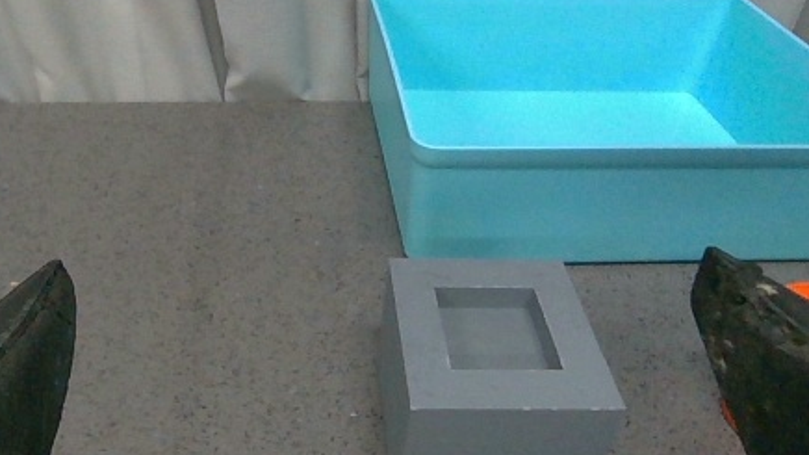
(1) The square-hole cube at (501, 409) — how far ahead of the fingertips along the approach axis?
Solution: 13.0cm in the pointing direction.
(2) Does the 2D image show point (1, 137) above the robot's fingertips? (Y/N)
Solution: Y.
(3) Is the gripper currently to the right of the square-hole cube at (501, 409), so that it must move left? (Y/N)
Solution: N
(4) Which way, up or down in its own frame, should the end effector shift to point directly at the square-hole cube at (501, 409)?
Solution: It's down in the gripper's frame.
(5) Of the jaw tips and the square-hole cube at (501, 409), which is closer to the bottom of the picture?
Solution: The square-hole cube at (501, 409) is closer to the bottom edge than the jaw tips.
